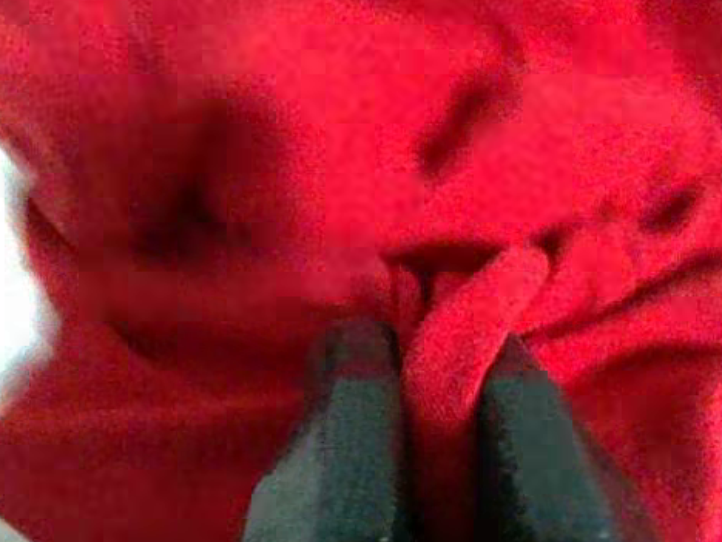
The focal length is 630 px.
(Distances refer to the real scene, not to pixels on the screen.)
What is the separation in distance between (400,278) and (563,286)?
2.6 cm

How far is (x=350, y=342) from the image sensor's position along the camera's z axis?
0.244ft

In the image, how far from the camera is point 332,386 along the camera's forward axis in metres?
0.067

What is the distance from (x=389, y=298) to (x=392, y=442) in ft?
0.110

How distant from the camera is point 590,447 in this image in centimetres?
6.1

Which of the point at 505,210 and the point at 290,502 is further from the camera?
the point at 505,210

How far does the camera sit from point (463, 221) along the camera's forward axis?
0.096 metres

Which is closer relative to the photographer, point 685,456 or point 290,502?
point 290,502

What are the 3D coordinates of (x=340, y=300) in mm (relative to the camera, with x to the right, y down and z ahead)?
(-3, 4, 94)

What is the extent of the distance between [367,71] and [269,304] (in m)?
0.039

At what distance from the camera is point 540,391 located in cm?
6.6

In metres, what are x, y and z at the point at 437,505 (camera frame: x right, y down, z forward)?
(0.008, 0.025, 0.065)

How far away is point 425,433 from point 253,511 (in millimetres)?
19

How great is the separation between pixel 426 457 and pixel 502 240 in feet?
0.139

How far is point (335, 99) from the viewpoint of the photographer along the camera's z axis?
9.5 centimetres

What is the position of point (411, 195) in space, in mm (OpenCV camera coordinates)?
(8, -12, 96)

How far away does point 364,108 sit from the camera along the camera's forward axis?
0.316 ft

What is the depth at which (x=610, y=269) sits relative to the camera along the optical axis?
99 mm

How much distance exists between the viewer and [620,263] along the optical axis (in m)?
0.100

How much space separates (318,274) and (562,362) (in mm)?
40
